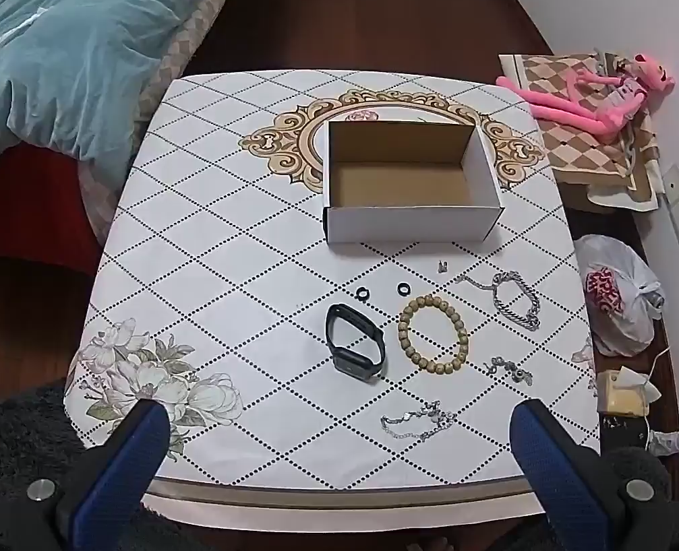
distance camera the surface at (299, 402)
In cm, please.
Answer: Around 37.0 centimeters.
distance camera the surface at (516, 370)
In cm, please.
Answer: Around 37.9 centimeters.
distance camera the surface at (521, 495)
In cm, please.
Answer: Around 33.3 centimeters.
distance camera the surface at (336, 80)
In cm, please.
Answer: Around 56.2 centimeters.
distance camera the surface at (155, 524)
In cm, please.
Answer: Around 30.5 centimeters.
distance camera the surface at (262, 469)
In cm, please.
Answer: Around 34.3 centimeters.
